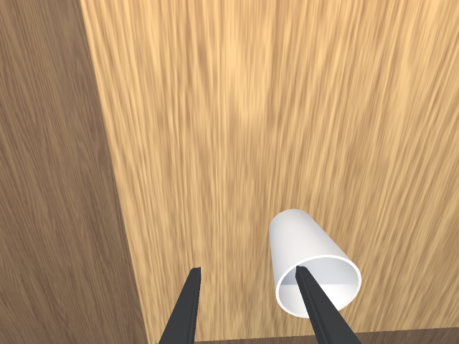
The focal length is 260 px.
The fingertips would draw even with pixel (391, 231) after a forward move of 21 cm.
Ignoring sideways offset, the cup at (303, 246) is ahead of the fingertips along the approach axis by 12 cm.
Relative to the gripper's fingertips, pixel (365, 118) is positioned 15 cm to the right, 3 cm up and 20 cm forward.
In this image, the cup at (303, 246) sits on the gripper's right.
The lateral offset of pixel (391, 231) from the gripper fingertips is 23 cm to the right.
The gap from the gripper tips to pixel (353, 147) is around 25 cm.
